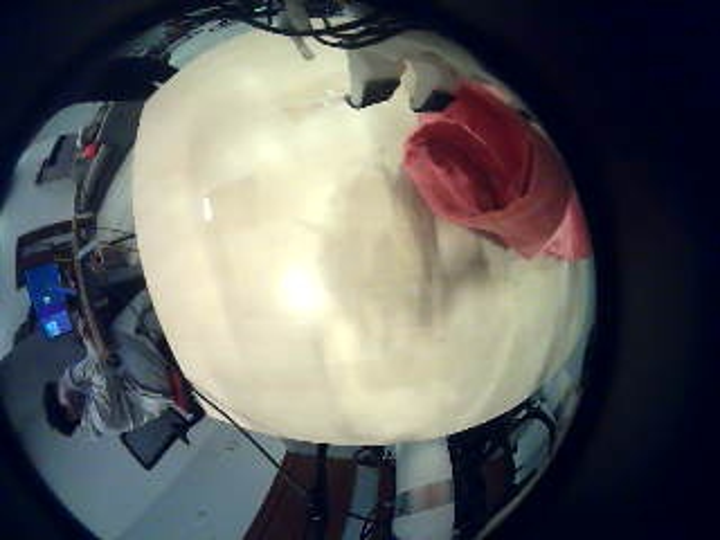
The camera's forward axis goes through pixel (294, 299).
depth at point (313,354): 166 mm
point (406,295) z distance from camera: 122 mm
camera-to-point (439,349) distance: 123 mm
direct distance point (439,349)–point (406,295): 69 mm
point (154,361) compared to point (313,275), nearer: point (313,275)
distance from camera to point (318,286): 143 mm
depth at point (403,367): 140 mm
